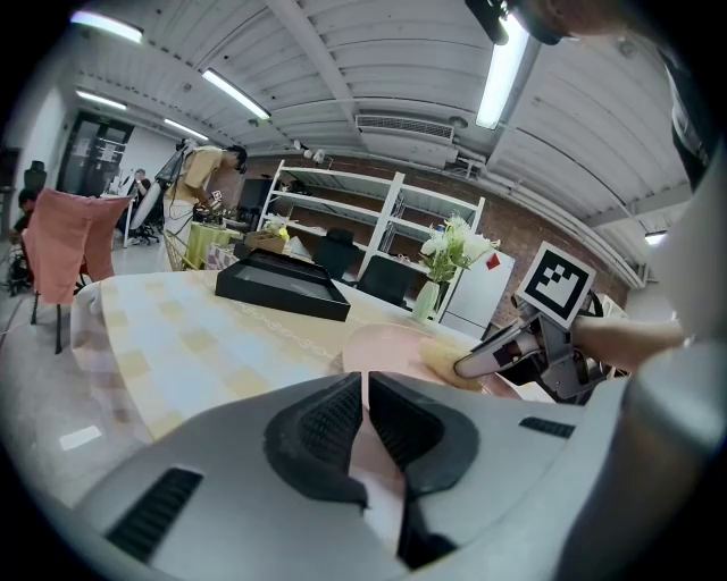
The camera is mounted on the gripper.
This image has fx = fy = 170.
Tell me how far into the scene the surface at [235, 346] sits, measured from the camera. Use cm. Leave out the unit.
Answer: 14.7
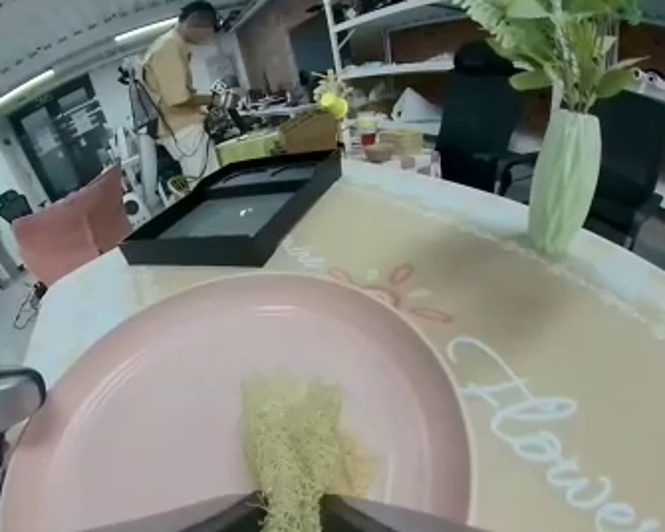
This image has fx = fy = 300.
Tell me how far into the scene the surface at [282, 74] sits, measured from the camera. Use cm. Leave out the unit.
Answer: 439.5
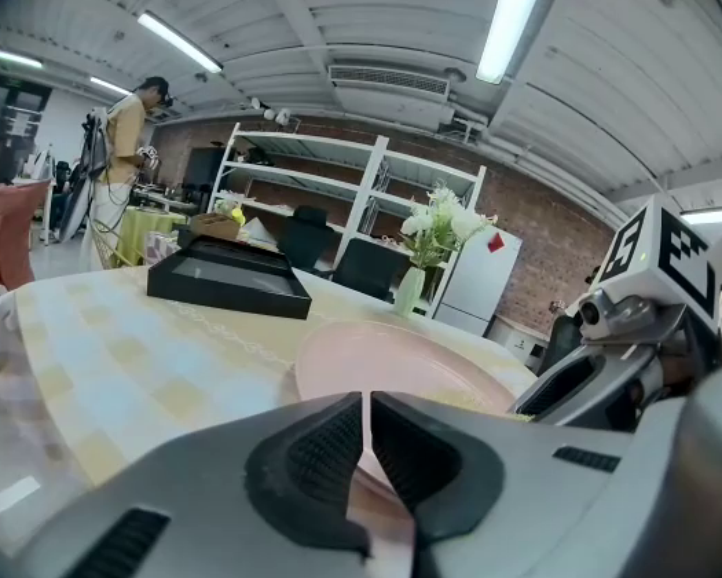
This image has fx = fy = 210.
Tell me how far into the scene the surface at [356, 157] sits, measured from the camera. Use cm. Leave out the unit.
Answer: 205.8
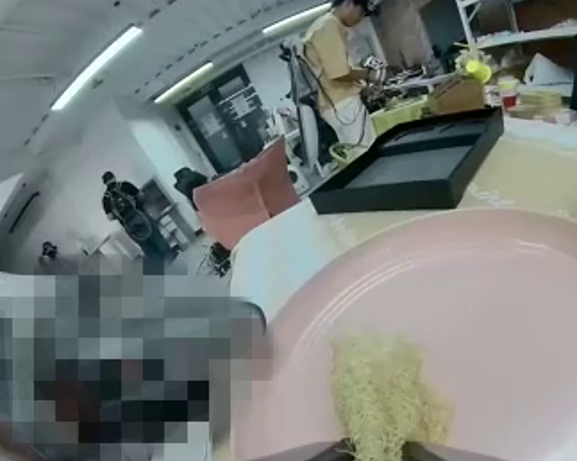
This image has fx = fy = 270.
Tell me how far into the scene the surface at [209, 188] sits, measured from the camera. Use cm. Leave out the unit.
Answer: 152.7
